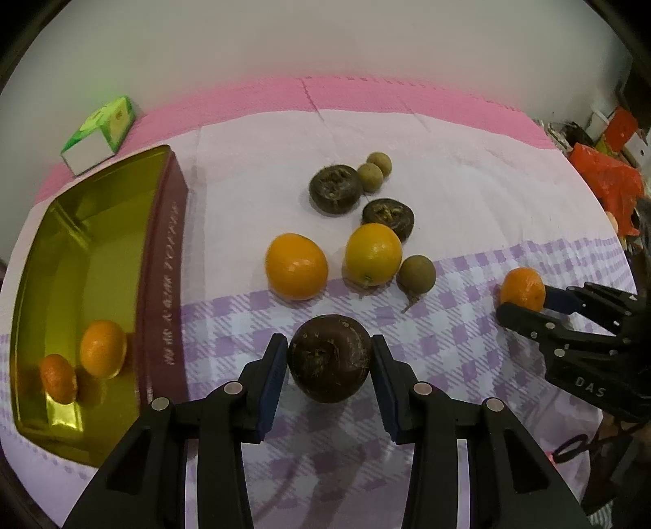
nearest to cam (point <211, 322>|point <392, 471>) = point <392, 471>
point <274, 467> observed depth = 10.7 centimeters
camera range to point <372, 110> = 29.2 centimeters
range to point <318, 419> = 12.3 centimeters
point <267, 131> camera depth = 24.6 centimeters
